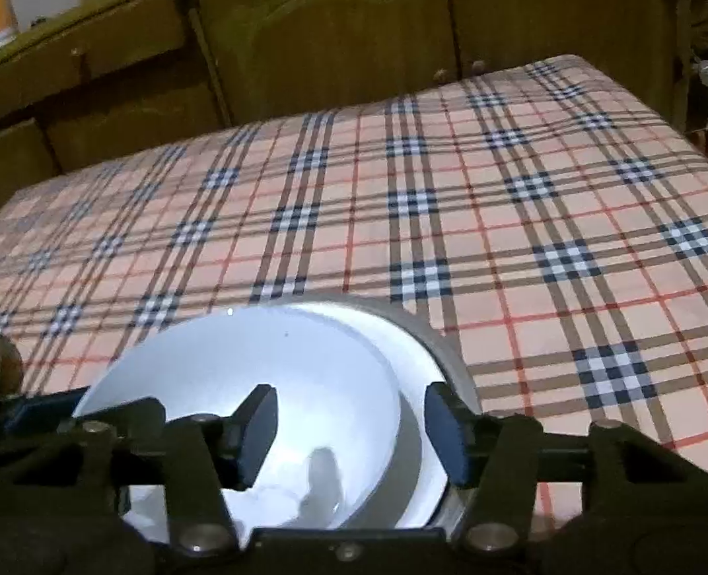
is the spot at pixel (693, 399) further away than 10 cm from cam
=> Yes.
